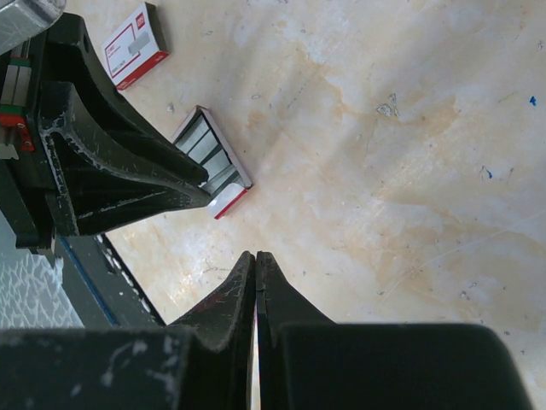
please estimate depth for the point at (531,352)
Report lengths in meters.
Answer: ~0.17 m
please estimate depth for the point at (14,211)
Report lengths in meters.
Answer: ~0.16 m
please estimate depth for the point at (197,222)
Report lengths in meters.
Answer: ~0.29 m
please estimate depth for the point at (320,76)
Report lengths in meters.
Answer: ~0.21 m
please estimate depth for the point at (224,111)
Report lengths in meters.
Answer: ~0.26 m
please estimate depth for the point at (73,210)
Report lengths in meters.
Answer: ~0.18 m
